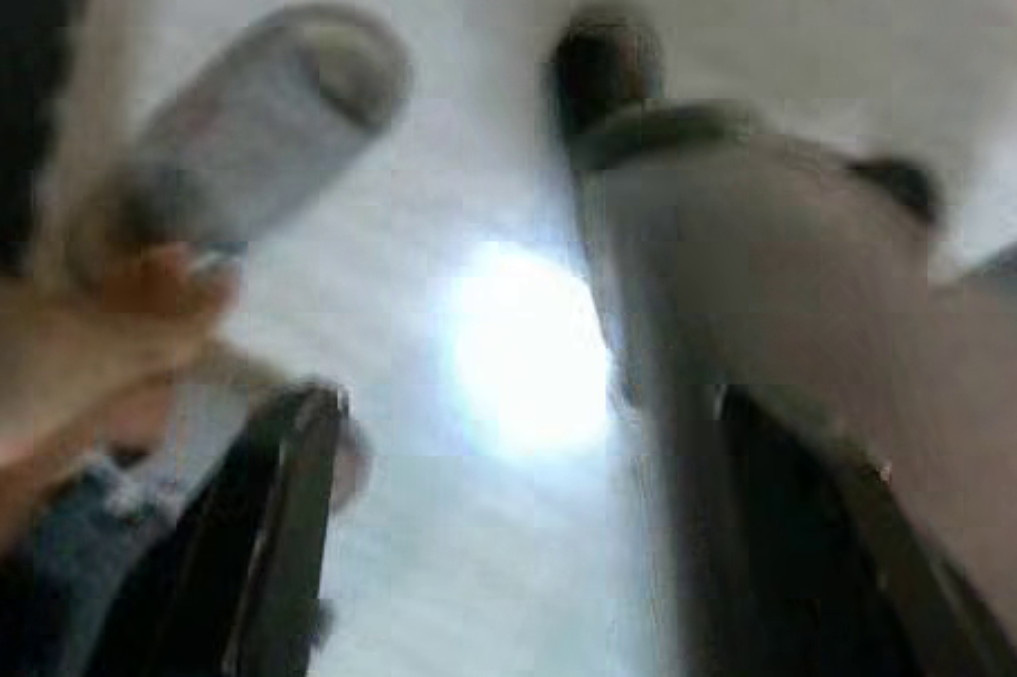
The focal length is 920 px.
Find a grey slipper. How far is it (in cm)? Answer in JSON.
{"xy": [251, 132], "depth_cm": 60.4}
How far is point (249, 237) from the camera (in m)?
0.62
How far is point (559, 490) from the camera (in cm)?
66.3
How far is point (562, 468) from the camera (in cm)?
65.9
